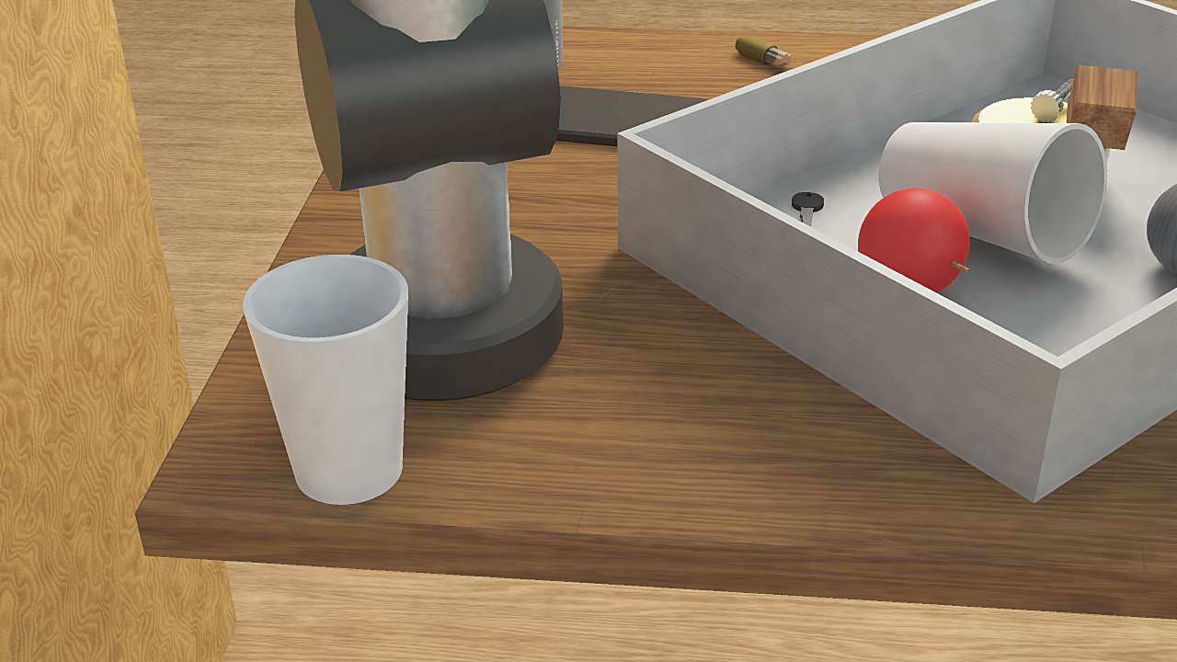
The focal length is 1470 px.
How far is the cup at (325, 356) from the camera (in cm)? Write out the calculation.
Physical size ~ 11.4 cm
Edge pixels: (325, 255), (325, 502)
Apparent size = 502 - 255 = 247 px
Depth = focal length * physical size / apparent size = 1470 * 11.4 / 247 = 67.8 cm
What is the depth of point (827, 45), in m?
1.119
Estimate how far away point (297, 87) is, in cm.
276.4
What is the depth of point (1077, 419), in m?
0.661
